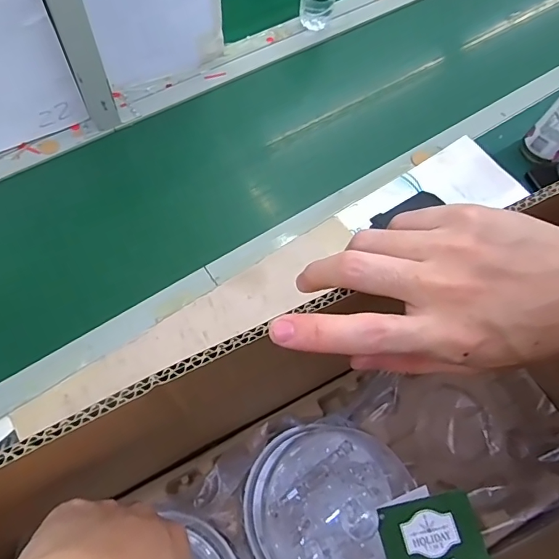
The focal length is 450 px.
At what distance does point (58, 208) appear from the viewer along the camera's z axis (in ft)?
2.478

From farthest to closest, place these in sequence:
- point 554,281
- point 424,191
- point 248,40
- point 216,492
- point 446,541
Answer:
point 248,40 → point 424,191 → point 216,492 → point 446,541 → point 554,281

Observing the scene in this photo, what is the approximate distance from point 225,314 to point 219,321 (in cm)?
1.3

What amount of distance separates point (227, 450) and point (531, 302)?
1.157ft

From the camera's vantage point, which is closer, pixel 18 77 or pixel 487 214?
pixel 487 214

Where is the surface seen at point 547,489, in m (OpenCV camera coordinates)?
(0.265, 0.204, 0.481)

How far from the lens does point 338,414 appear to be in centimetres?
51.5

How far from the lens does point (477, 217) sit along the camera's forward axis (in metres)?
0.217

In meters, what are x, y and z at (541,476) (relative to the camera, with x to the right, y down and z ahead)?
(0.267, 0.198, 0.494)

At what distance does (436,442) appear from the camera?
52.5 cm

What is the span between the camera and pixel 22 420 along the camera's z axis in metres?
0.532

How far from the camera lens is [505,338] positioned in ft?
0.693

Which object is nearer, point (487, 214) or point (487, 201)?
point (487, 214)

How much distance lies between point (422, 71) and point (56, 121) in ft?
2.132

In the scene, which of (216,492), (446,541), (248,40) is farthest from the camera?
(248,40)

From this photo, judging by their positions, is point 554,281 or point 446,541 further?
point 446,541

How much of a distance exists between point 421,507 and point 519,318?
17.5 centimetres

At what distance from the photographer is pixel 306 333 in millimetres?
203

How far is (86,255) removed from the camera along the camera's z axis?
2.595 ft

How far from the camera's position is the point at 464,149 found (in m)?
0.725

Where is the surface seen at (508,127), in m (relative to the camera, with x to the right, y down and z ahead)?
(0.379, -0.256, 0.742)

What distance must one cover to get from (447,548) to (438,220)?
223 mm

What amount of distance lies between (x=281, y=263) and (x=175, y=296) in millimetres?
156
